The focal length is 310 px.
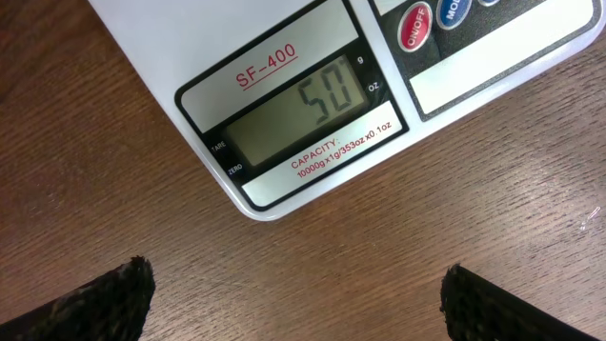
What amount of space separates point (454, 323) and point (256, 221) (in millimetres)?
88

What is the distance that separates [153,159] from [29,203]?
64 millimetres

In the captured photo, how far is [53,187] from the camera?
0.460ft

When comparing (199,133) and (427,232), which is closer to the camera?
(199,133)

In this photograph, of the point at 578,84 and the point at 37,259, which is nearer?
the point at 578,84

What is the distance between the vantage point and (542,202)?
0.456 ft

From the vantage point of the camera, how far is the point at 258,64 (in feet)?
0.348

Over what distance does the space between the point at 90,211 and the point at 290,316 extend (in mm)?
108

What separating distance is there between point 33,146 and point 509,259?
22.4cm

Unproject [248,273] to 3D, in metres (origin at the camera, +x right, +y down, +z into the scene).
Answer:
(-0.026, 0.050, 0.149)

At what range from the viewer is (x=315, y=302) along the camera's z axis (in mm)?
153

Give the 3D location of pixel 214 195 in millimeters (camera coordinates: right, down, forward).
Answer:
(-40, 11, 140)

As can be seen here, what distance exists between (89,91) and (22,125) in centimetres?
3.4

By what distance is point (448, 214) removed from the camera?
0.141 metres

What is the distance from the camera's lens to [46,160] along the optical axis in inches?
5.40

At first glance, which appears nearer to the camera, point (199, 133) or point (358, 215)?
point (199, 133)

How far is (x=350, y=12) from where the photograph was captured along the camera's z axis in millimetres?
102

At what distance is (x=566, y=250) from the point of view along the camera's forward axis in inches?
5.69

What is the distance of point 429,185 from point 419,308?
0.064m

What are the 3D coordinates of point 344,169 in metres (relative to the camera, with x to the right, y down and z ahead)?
(0.016, -0.001, 0.120)

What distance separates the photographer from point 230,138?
114 mm
